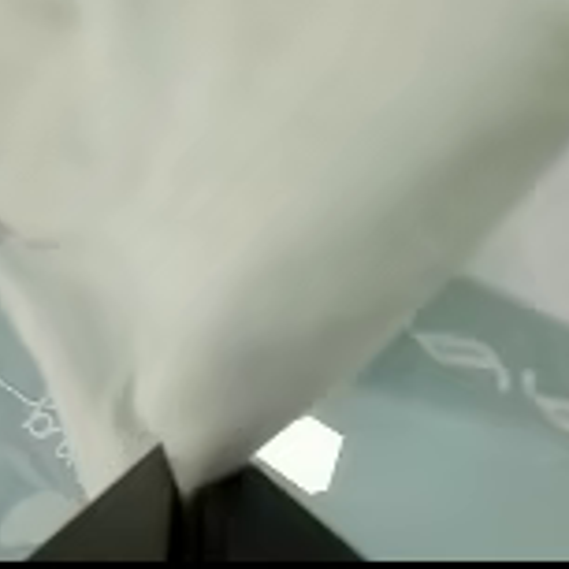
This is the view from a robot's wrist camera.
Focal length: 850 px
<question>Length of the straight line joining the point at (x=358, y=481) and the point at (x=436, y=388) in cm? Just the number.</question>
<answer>4.5</answer>
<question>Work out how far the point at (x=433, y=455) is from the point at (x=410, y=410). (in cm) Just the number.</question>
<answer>1.4</answer>
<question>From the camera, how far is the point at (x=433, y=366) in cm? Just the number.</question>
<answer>23.6</answer>
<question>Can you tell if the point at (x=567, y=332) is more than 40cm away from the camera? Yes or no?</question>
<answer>No.</answer>
